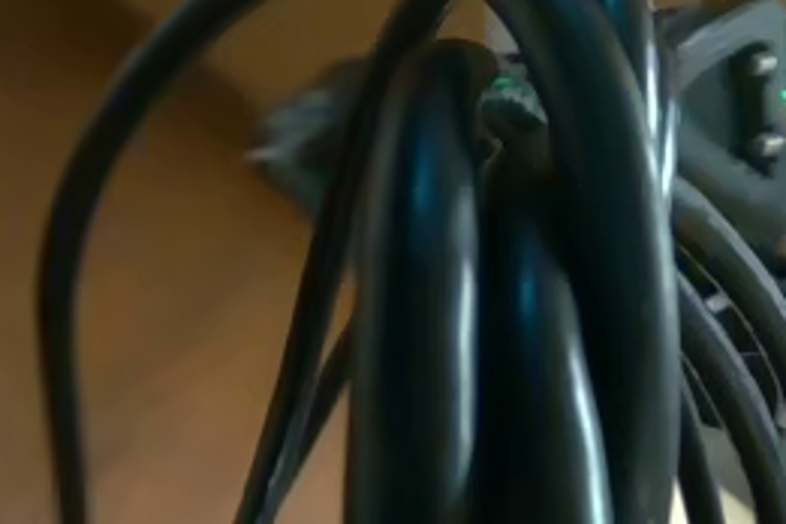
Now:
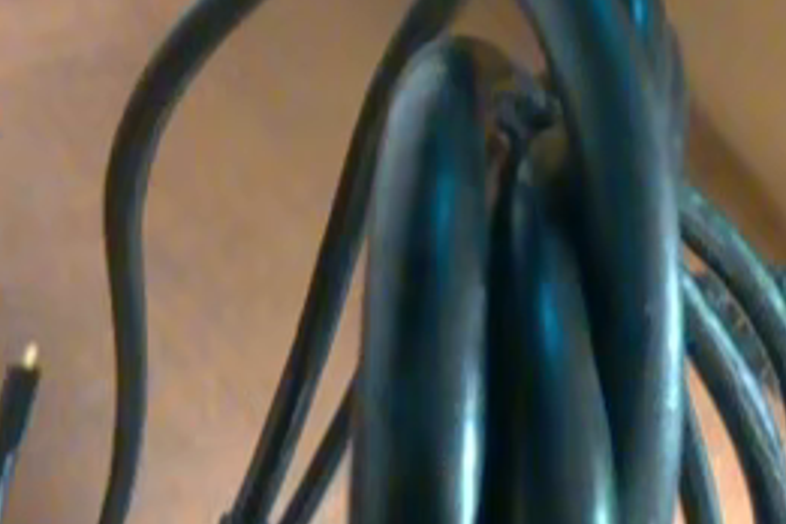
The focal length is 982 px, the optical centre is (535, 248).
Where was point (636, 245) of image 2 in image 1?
moved
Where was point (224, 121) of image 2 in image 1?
out of view
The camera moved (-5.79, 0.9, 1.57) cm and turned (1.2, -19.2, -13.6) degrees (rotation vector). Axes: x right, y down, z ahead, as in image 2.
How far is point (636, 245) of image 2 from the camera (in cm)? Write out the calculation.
Same point in image 1: it moved, so can't triangulate
Depth ≈ 6.8 cm
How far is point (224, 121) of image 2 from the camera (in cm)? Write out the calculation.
Same point in image 1: out of view, so can't triangulate
Depth ≈ 51.1 cm
